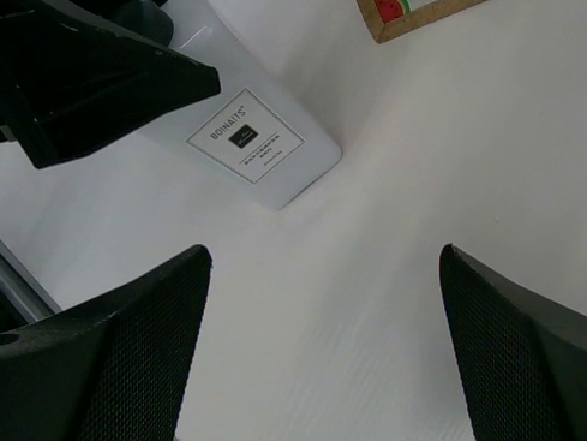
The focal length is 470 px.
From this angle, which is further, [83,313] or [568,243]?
[568,243]

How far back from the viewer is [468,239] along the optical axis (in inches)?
11.80

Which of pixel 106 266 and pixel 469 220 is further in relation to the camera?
pixel 106 266

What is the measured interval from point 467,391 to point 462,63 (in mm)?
282

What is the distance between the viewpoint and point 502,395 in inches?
3.85

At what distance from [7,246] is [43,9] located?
0.458 metres

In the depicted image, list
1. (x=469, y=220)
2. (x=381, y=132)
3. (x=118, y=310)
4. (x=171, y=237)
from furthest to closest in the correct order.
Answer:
(x=171, y=237) → (x=381, y=132) → (x=469, y=220) → (x=118, y=310)

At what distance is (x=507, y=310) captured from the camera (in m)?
0.094

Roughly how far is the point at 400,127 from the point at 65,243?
36.4 centimetres

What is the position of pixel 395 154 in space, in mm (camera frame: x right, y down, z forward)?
(76, -49, 344)

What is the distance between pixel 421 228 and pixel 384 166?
57 mm

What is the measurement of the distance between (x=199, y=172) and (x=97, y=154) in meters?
0.156

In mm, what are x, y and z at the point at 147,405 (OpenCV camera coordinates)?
(-31, 39, 102)

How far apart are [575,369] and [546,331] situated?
0.013 meters

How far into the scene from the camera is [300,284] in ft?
1.155

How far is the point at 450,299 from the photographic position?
0.137 metres

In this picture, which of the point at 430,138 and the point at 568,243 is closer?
the point at 568,243

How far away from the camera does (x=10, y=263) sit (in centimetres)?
54.2

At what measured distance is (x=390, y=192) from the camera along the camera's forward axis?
0.337m

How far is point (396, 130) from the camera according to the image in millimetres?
349

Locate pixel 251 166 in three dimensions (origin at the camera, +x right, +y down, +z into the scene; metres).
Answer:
(-0.028, -0.037, 0.321)

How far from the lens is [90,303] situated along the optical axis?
101 mm

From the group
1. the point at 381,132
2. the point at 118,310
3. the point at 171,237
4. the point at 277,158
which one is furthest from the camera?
the point at 171,237
